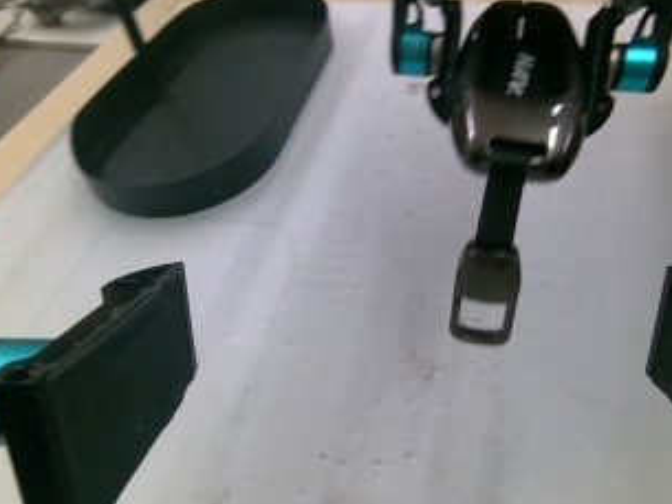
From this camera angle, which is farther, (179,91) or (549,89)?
(179,91)

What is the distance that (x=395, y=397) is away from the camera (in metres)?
0.230

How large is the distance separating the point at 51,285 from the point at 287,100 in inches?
7.92

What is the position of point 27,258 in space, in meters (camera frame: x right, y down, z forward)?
(-0.200, 0.004, 0.327)

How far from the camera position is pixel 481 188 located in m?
0.311

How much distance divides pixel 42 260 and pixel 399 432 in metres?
0.255

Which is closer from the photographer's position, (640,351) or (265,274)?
(640,351)

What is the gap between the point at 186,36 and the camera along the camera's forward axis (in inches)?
18.83

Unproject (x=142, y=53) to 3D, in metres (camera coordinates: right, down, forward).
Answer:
(-0.164, -0.169, 0.422)

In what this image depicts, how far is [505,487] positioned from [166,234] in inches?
9.80

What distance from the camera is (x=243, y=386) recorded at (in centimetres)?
24.6

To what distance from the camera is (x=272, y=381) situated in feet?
0.804

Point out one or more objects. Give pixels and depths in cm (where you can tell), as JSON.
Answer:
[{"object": "fob", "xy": [516, 86], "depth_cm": 14.0}, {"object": "metal buckle", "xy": [483, 307]}]

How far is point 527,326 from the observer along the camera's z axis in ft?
0.798

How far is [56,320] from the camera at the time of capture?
0.291 m

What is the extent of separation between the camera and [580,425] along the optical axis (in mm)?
208

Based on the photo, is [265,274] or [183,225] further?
[183,225]

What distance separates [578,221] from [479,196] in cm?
6.3
